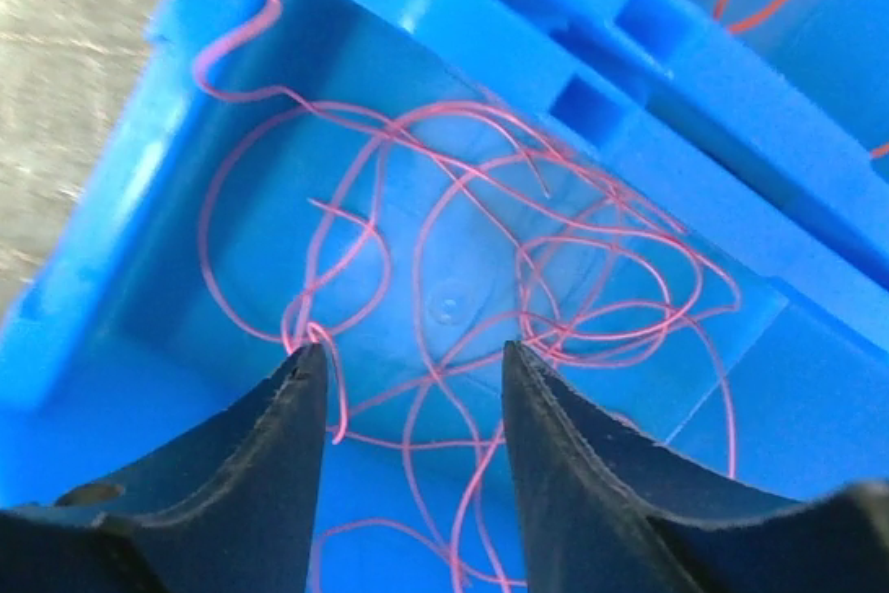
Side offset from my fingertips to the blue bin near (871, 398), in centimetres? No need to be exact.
The TCP must translate sideways to align with the blue bin near (871, 398), by 14 cm to the right.
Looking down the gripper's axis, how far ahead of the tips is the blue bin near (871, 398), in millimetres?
The axial distance from the jaws to the blue bin near (871, 398) is 26 mm.
